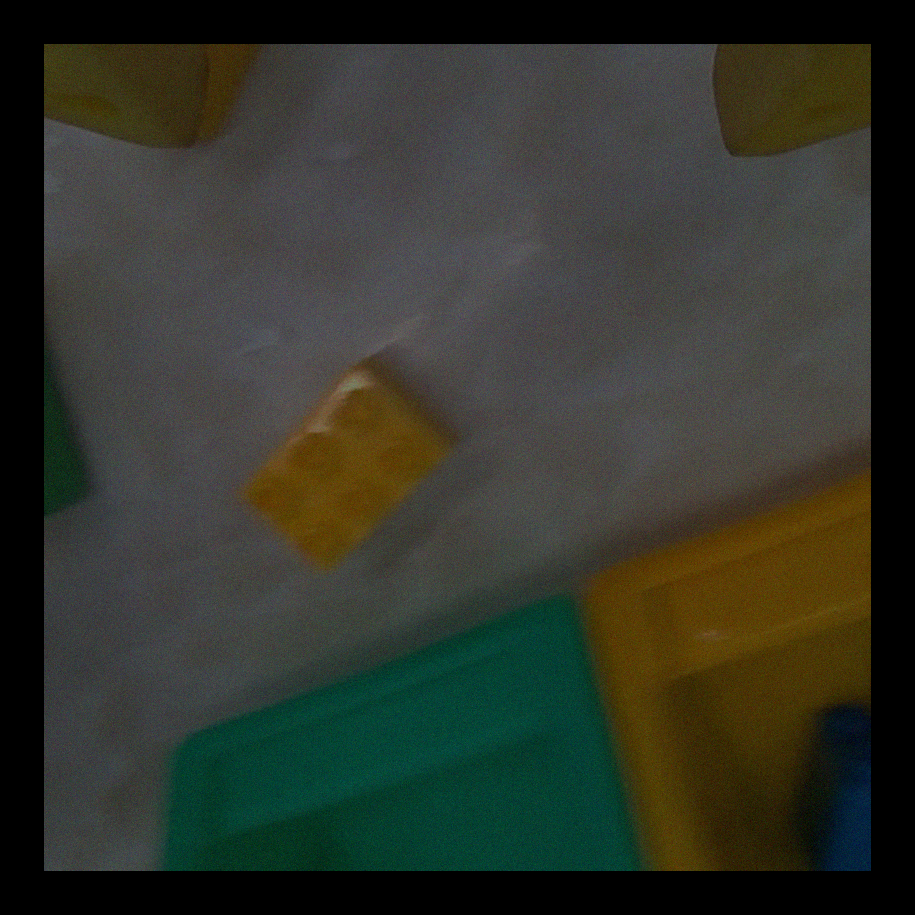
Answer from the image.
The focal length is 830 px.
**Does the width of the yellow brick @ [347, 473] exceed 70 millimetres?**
no

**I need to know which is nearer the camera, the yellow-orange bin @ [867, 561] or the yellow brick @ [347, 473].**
the yellow-orange bin

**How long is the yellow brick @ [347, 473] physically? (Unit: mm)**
approx. 49 millimetres

